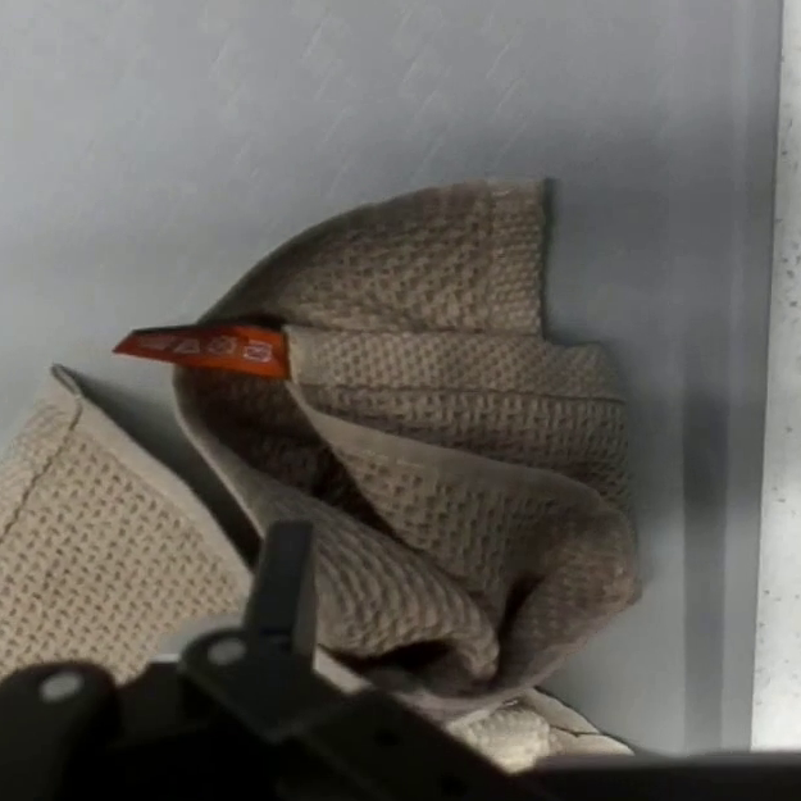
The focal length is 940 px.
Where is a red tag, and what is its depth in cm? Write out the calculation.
Pixel: (236, 347)
Edge pixels: (132, 333), (287, 355)
Apparent size = sqrt((287 - 132)^2 + (355 - 333)^2) = 157 px
True size: about 3.9 cm
Distance = focal length * true size / apparent size = 940 * 3.9 / 157 = 23.4 cm
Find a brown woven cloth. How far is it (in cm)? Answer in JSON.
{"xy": [436, 441], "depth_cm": 24.7}
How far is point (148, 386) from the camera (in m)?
0.273
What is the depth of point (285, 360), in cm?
23.8
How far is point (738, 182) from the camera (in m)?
0.255
